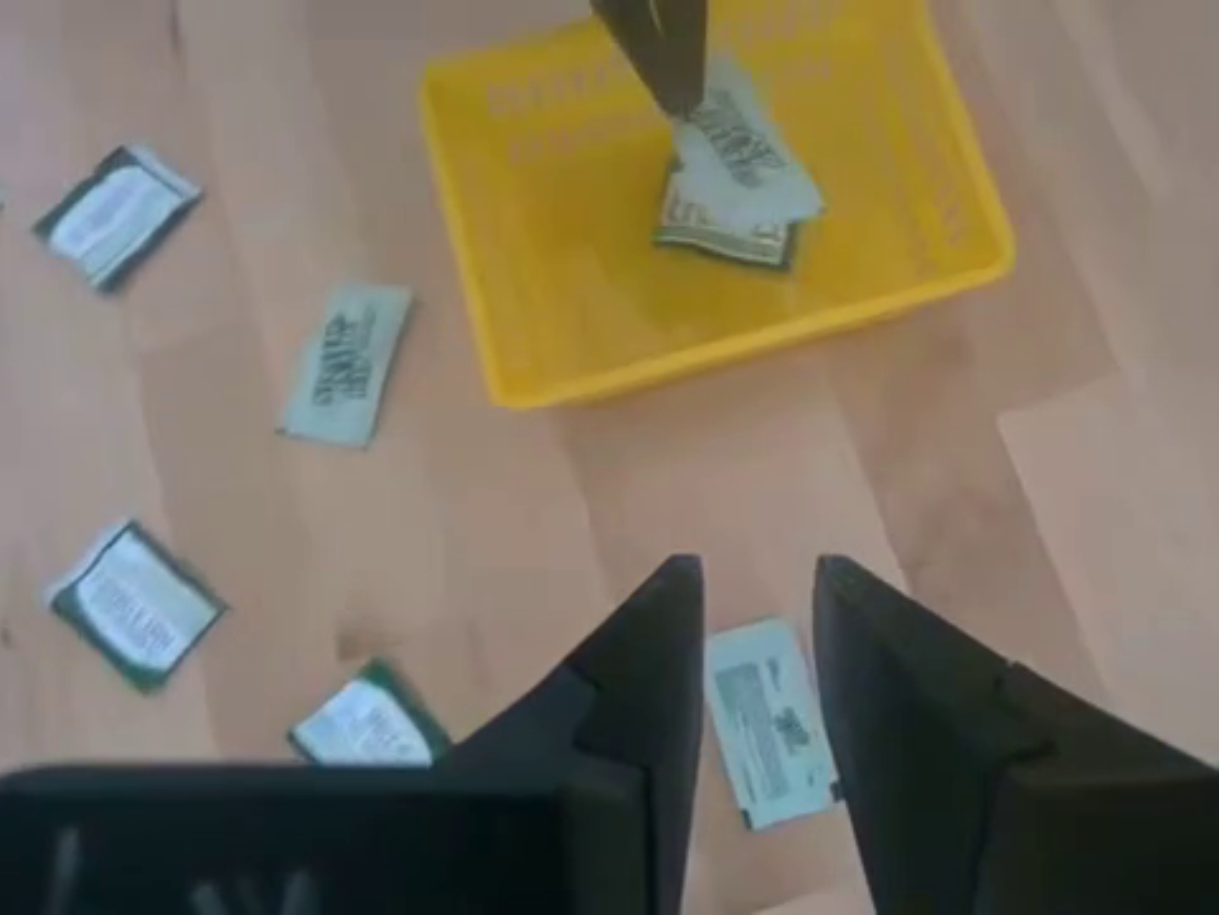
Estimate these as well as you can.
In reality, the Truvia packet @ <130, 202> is 4.9 cm wide.
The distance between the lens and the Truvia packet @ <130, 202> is 30.5 cm.
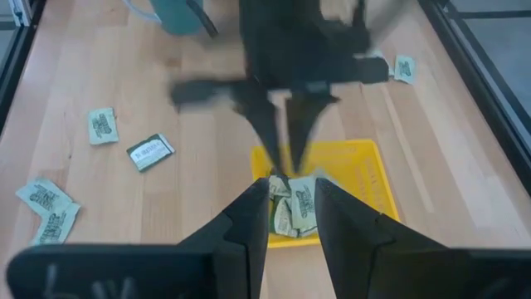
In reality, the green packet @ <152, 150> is 5.0 cm wide.
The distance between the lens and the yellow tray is 34.9 cm.
